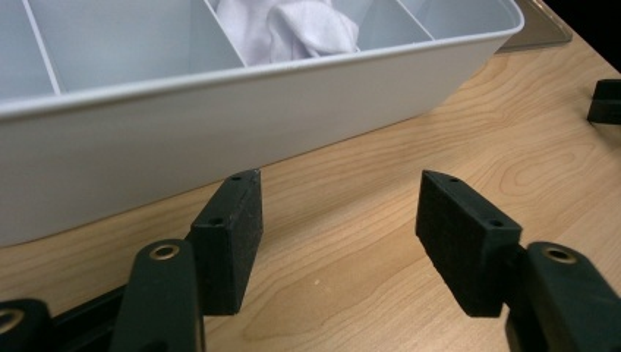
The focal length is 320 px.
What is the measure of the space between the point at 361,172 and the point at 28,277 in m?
0.237

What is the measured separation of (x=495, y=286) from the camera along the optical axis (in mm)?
74

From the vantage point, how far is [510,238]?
7.1cm

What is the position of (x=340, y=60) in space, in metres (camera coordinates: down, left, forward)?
(-0.063, -0.016, 0.173)

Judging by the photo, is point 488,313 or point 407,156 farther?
point 407,156

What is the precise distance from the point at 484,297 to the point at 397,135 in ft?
0.855

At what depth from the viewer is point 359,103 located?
0.762ft

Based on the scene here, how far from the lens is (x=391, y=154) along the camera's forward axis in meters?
0.308

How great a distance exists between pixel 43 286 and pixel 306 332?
0.501 ft

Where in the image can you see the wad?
(293, 28)

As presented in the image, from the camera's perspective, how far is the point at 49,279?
0.175 metres

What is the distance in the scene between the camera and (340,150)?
290 mm

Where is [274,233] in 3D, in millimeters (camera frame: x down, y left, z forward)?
(42, 26, 232)

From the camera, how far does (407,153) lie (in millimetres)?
315

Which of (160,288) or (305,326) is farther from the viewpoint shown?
(305,326)

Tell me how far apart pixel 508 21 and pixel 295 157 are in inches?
8.57

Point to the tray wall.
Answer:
(220, 110)

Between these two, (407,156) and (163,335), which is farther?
(407,156)

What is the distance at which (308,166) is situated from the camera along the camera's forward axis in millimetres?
270
